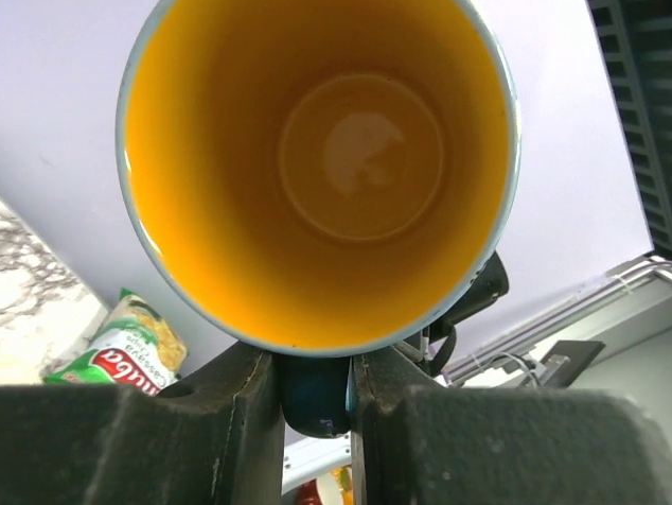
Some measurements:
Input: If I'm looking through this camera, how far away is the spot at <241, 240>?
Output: 13.2 centimeters
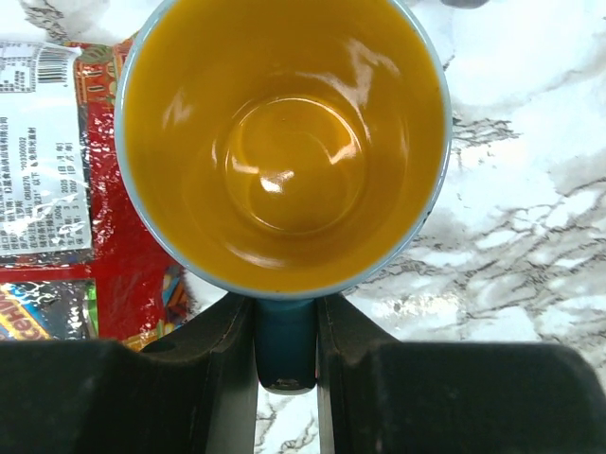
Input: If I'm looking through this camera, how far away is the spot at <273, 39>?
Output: 11.0 centimeters
